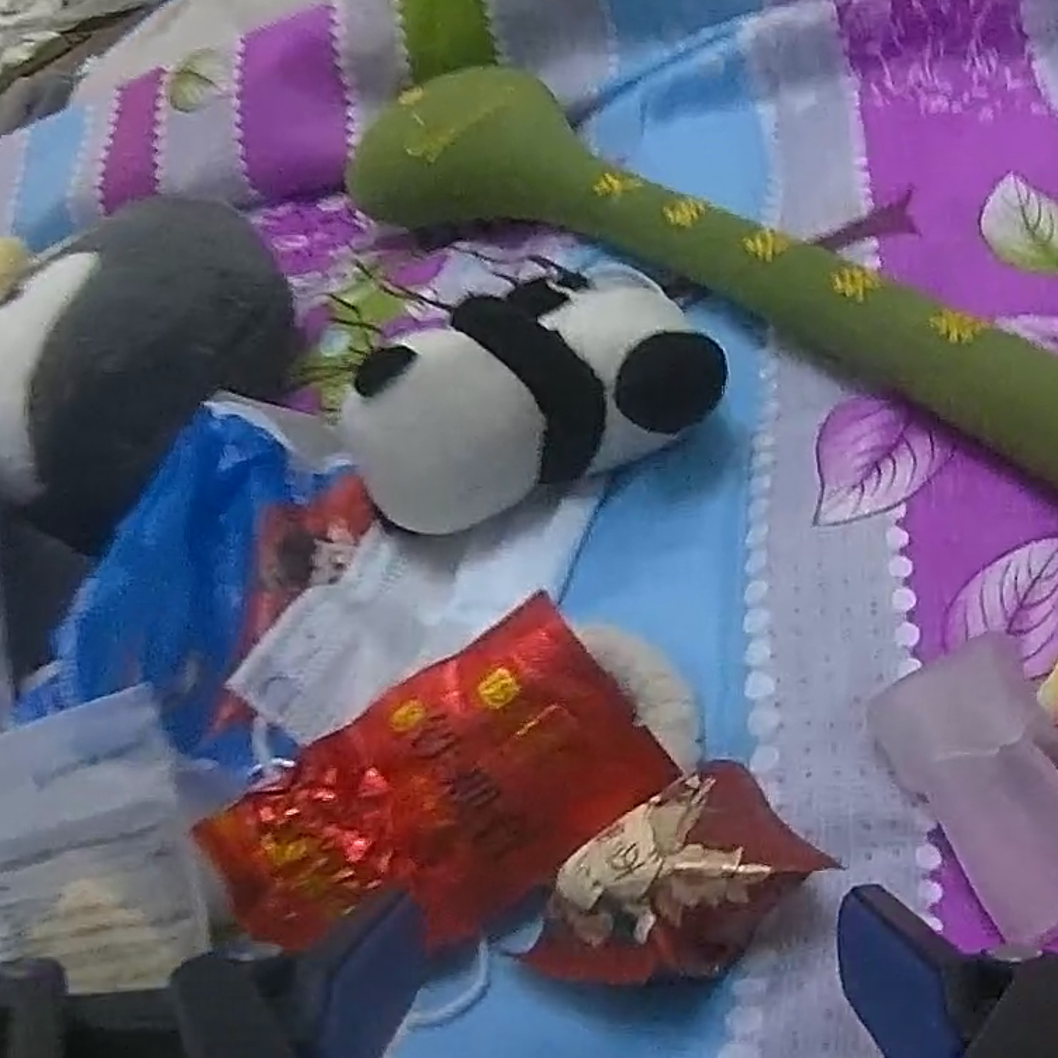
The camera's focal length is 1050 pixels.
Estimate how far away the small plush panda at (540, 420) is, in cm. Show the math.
True span ≈ 6.0 cm
Edge pixels: (488, 295), (570, 489)
Apparent span = √((570 - 488)² + (489 - 295)²) = 211 px
Distance = focal length · true span / apparent span = 1050 · 6.0 / 211 = 29.9 cm
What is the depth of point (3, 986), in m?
0.085
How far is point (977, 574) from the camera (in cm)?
24.3
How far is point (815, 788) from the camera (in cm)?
22.5
